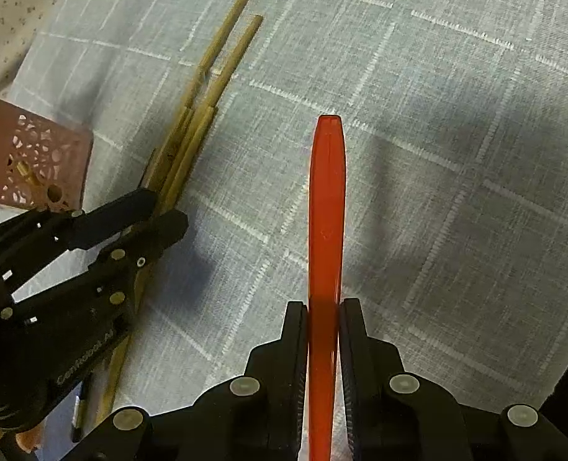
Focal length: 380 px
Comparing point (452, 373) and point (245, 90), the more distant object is point (245, 90).
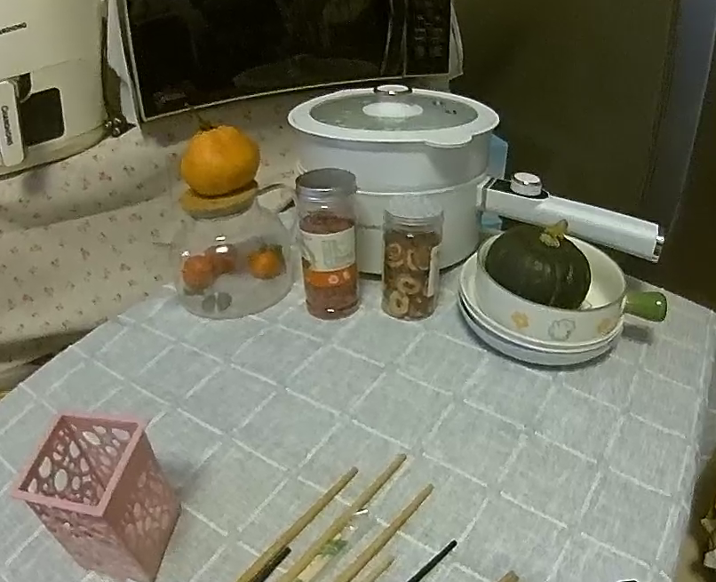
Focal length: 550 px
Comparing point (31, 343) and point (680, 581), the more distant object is point (31, 343).
